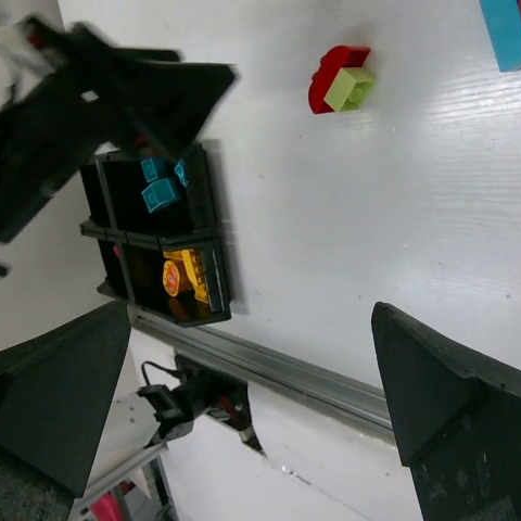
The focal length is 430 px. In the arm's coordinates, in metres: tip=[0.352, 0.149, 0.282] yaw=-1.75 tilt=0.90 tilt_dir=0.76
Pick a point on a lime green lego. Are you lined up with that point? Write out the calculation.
Lime green lego: pixel (351, 87)
Going straight down, the gripper lands at: (509, 188)
Gap right in the picture ~ -0.124 m
Gap up in the picture ~ 0.070 m
Picture right, in the arm's axes = (cos(yaw), sin(yaw)) = (cos(-1.75), sin(-1.75)) = (-0.178, -0.984)
Picture up, in the arm's axes = (-sin(yaw), cos(yaw)) = (0.984, -0.178)
Move = gap right * picture right + gap up * picture up = -0.124 * (-0.178, -0.984) + 0.070 * (0.984, -0.178) = (0.091, 0.110) m
New position = tip + move = (0.352, 0.149) + (0.091, 0.110) = (0.443, 0.259) m
Length of the move = sqrt(0.091**2 + 0.110**2) = 0.143 m
Lined up (within 0.02 m)? 0.143 >= 0.02, so no
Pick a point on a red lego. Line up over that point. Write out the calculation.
Red lego: pixel (341, 56)
Going straight down, the gripper lands at: (509, 188)
Gap right in the picture ~ -0.137 m
Gap up in the picture ~ 0.094 m
Picture right, in the arm's axes = (cos(yaw), sin(yaw)) = (cos(-1.75), sin(-1.75)) = (-0.178, -0.984)
Picture up, in the arm's axes = (-sin(yaw), cos(yaw)) = (0.984, -0.178)
Move = gap right * picture right + gap up * picture up = -0.137 * (-0.178, -0.984) + 0.094 * (0.984, -0.178) = (0.117, 0.118) m
New position = tip + move = (0.352, 0.149) + (0.117, 0.118) = (0.469, 0.267) m
Length of the move = sqrt(0.117**2 + 0.118**2) = 0.166 m
Lined up before moving (within 0.02 m)? 0.166 >= 0.02, so no
